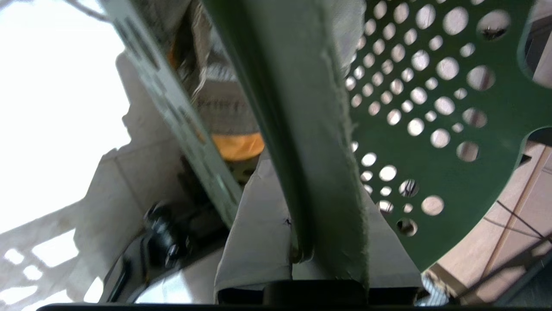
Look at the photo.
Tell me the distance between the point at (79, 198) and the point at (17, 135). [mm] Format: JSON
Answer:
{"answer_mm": 138}
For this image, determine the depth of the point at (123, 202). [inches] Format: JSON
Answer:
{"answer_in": 21.3}
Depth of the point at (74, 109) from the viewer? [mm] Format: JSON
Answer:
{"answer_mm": 435}
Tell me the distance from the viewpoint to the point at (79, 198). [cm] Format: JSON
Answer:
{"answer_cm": 49.7}
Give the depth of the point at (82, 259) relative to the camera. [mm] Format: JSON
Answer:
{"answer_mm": 545}
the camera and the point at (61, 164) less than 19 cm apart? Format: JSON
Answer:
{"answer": false}
